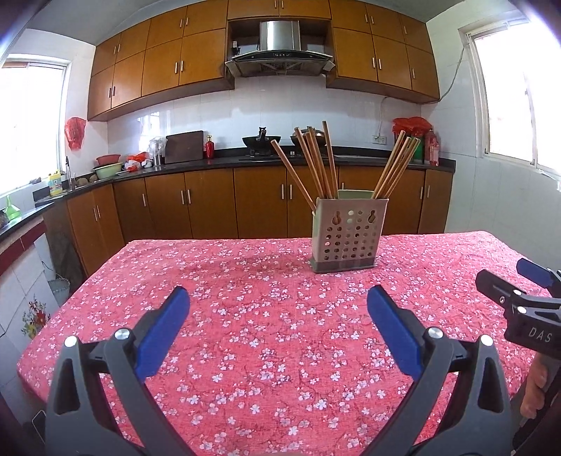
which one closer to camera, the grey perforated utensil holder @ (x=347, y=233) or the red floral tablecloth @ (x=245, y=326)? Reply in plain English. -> Of the grey perforated utensil holder @ (x=347, y=233) and the red floral tablecloth @ (x=245, y=326), the camera is closer to the red floral tablecloth.
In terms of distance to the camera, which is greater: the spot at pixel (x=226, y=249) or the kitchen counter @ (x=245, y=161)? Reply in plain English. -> Looking at the spot at pixel (x=226, y=249) and the kitchen counter @ (x=245, y=161), the one further back is the kitchen counter @ (x=245, y=161).
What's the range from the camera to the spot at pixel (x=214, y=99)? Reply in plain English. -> Measured from the camera, the spot at pixel (x=214, y=99) is 175 cm away.
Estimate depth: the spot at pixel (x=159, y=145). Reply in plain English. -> In this image, the depth of the spot at pixel (x=159, y=145) is roughly 178 cm.
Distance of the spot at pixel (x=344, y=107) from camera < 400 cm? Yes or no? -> yes
